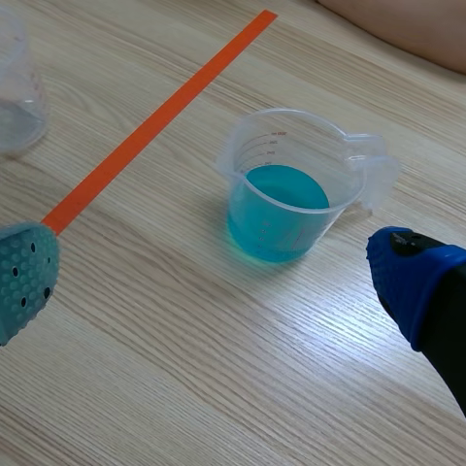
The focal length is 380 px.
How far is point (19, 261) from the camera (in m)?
0.093
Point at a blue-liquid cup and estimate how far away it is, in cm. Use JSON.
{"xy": [295, 170], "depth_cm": 31.1}
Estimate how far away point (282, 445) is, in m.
0.253
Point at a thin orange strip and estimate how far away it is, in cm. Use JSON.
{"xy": [64, 213], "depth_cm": 31.3}
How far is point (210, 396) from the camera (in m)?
0.262
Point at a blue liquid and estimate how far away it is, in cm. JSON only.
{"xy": [274, 233], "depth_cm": 26.5}
